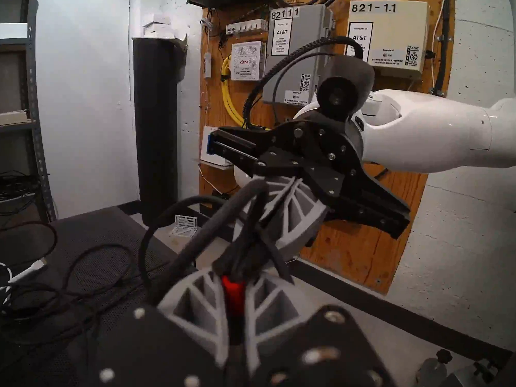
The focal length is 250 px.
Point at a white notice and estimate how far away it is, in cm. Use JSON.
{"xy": [247, 61], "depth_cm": 111.2}
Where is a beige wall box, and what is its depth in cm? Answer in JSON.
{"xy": [388, 37], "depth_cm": 68.7}
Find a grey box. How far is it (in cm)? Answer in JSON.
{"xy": [312, 27], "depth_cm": 81.6}
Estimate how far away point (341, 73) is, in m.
0.145
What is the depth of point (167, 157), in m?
1.651
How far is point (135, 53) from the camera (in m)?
1.401
